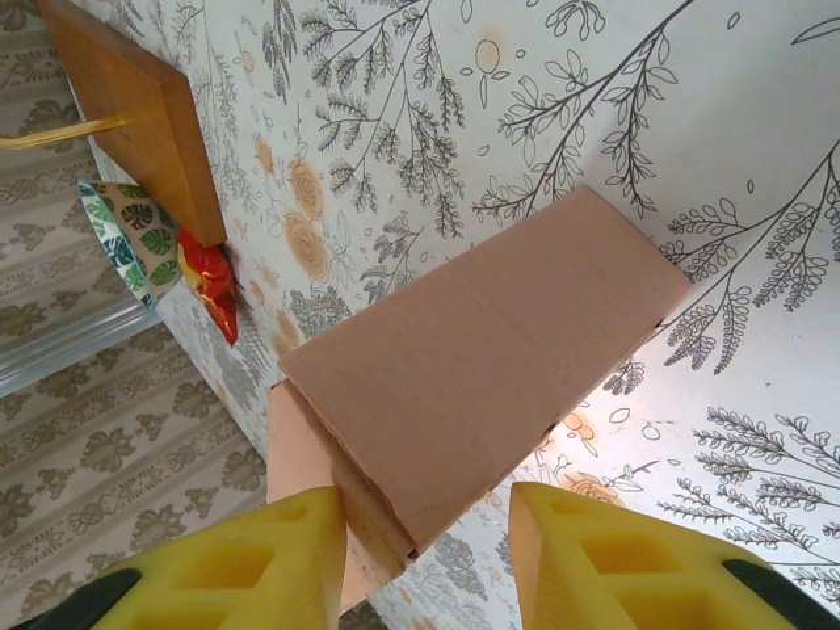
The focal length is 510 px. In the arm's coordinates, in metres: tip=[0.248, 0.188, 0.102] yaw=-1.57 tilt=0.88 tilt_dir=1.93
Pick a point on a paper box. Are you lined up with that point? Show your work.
Paper box: pixel (421, 399)
Going straight down, the gripper lands at: (430, 509)
Gap right in the picture ~ -0.011 m
Gap up in the picture ~ 0.015 m
Picture right, in the arm's axes = (cos(yaw), sin(yaw)) = (cos(-1.57), sin(-1.57)) = (0.001, -1.000)
Picture up, in the arm's axes = (-sin(yaw), cos(yaw)) = (1.000, 0.001)
Move = gap right * picture right + gap up * picture up = -0.011 * (0.001, -1.000) + 0.015 * (1.000, 0.001) = (0.015, 0.011) m
New position = tip + move = (0.248, 0.188) + (0.015, 0.011) = (0.263, 0.199) m
Length of the move = sqrt(0.015**2 + 0.011**2) = 0.019 m
Lined up (within 0.02 m)? 0.019 < 0.02, so yes
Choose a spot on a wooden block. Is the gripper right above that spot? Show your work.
Wooden block: pixel (118, 78)
Going straight down, the gripper lands at: (430, 509)
Gap right in the picture ~ -0.368 m
Gap up in the picture ~ -0.011 m (measured in the arm's xy plane; from this camera angle, the point appears above the landing spot)
Picture right, in the arm's axes = (cos(yaw), sin(yaw)) = (cos(-1.57), sin(-1.57)) = (0.001, -1.000)
Picture up, in the arm's axes = (-sin(yaw), cos(yaw)) = (1.000, 0.001)
Move = gap right * picture right + gap up * picture up = -0.368 * (0.001, -1.000) + (-0.011) * (1.000, 0.001) = (-0.011, 0.368) m
New position = tip + move = (0.248, 0.188) + (-0.011, 0.368) = (0.237, 0.556) m
Length of the move = sqrt((-0.011)**2 + 0.368**2) = 0.368 m
Lined up (within 0.02 m)? 0.368 >= 0.02, so no
